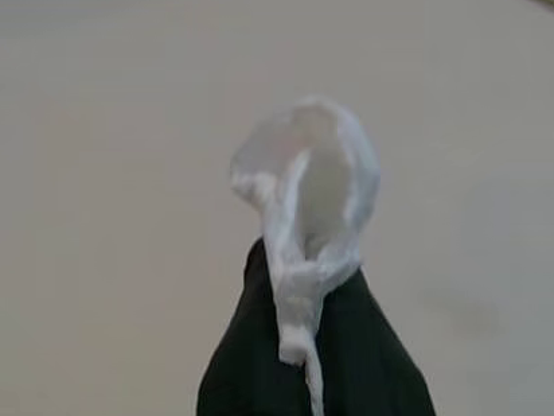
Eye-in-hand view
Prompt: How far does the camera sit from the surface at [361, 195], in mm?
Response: The surface at [361, 195] sits about 79 mm away.

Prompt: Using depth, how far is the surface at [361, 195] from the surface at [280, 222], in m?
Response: Roughly 0.012 m.

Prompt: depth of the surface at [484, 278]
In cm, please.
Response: 28.7 cm, roughly.

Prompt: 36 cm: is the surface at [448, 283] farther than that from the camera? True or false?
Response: False.

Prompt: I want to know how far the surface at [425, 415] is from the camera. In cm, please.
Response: I'd estimate 6.4 cm.

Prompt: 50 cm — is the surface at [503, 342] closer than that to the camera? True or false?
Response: True.

